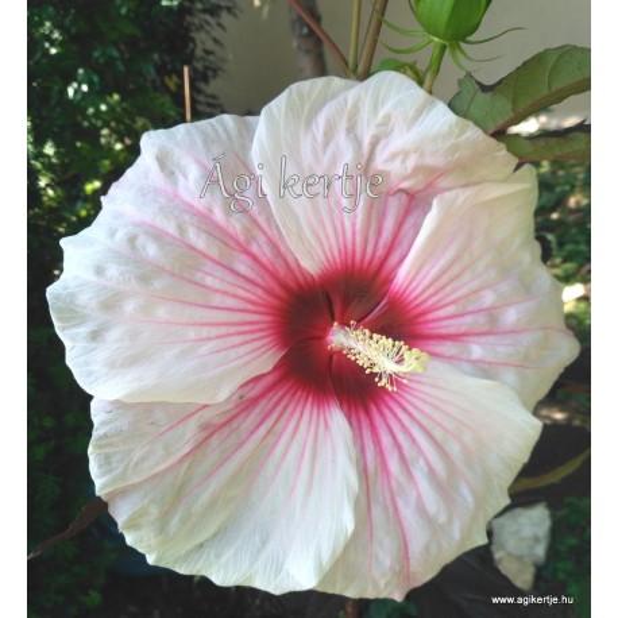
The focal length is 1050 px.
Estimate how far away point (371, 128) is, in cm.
38.5
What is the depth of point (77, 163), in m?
0.736
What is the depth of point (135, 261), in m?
0.388
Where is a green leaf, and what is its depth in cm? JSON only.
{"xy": [524, 89], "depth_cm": 41.8}
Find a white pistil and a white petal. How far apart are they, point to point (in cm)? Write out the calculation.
White pistil: pixel (378, 354), depth ≈ 41.0 cm
White petal: pixel (176, 275), depth ≈ 39.1 cm
Difference across the image ≈ 8.3 cm
Depth difference = 41.0 - 39.1 = 1.9 cm
Total distance = √(difference across the image² + depth difference²) = √(8.3² + 1.9²) = 8.5 cm
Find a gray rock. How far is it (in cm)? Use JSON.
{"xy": [521, 543], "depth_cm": 89.5}
